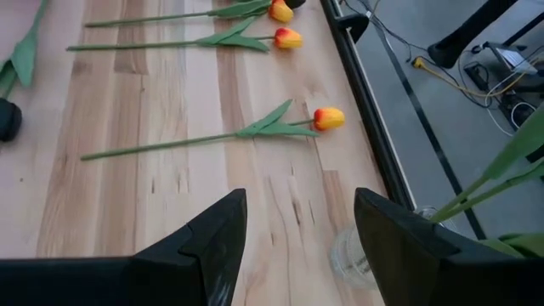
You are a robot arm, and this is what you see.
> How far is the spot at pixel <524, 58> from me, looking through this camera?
100.5 in
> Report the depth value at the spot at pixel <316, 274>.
12.2 in
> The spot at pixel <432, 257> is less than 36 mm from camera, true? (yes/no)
no
